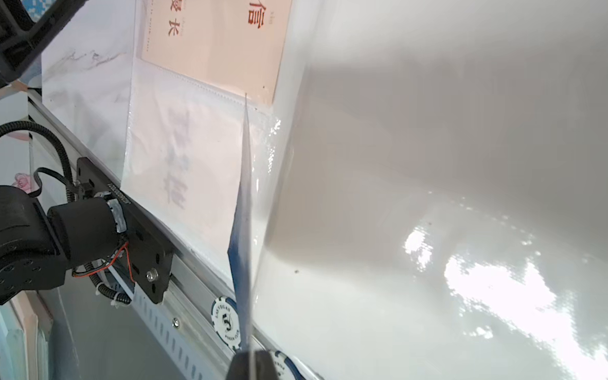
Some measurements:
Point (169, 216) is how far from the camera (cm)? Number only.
27.9

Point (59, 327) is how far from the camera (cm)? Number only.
55.4

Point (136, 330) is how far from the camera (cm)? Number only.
37.6

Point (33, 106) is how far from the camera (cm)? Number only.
47.5

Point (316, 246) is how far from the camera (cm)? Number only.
20.3

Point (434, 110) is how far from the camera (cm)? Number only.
15.4

